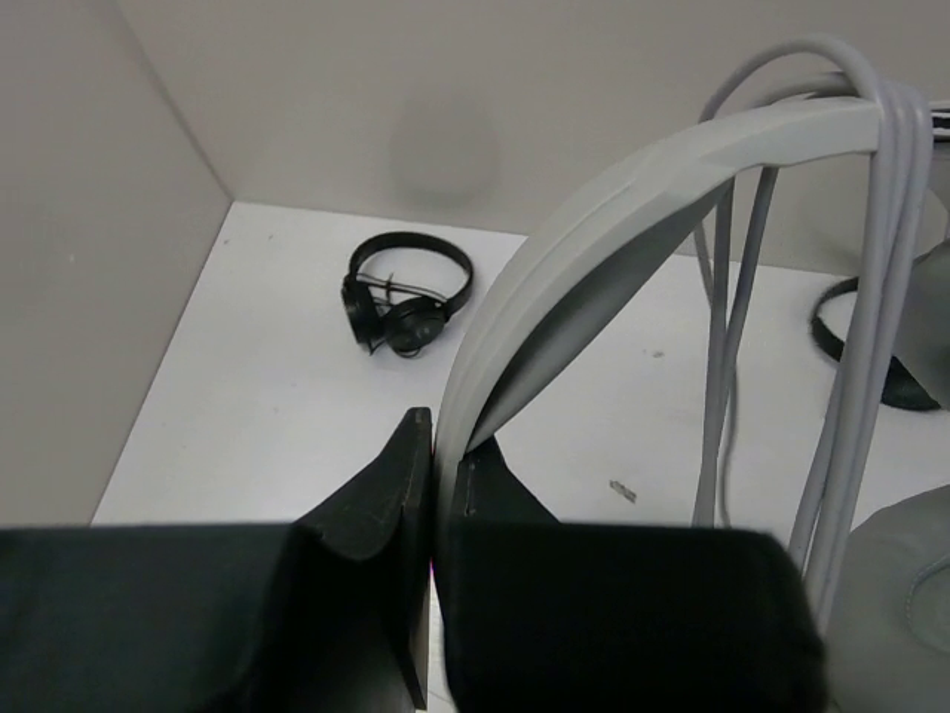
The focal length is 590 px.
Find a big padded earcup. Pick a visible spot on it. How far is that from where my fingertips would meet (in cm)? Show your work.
Where the fingertips would meet: at (451, 427), depth: about 14.9 cm
Big padded earcup: at (413, 323), depth: about 63.7 cm
Forward = object depth - fingertip depth = 63.7 - 14.9 = 48.8 cm
Right of the fingertips: about -6.1 cm
Down from the fingertips: about -5.9 cm
Distance = sqrt(forward^2 + right^2 + down^2) = sqrt(48.8^2 + (-6.1)^2 + (-5.9)^2) = 49.5 cm
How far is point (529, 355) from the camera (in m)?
0.12
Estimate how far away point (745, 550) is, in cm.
3.5
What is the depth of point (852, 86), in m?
0.11
